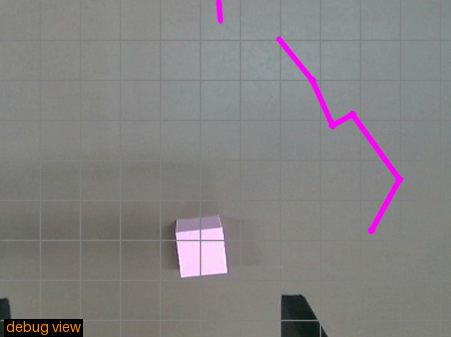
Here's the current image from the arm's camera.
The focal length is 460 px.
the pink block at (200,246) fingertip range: 0.43 metres
